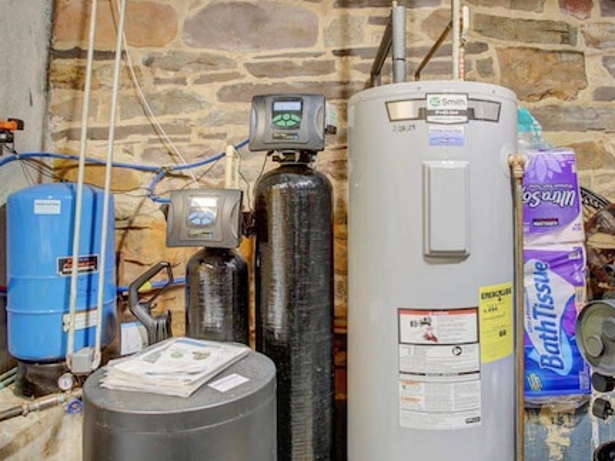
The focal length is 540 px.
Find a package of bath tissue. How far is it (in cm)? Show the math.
Location: (551, 199)
Endpoints: (550, 150), (554, 244)
Span in the image = √((554 − 550)² + (244 − 150)²) = 94 px
Physical span ≈ 30.7 cm
Depth = focal length × physical span / span in the image = 540 × 30.7 / 94 = 176.4 cm
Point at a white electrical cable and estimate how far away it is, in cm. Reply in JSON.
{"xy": [137, 83], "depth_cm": 206.8}
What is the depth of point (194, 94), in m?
2.081
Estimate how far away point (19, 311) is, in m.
1.662
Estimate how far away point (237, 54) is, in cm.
208.5
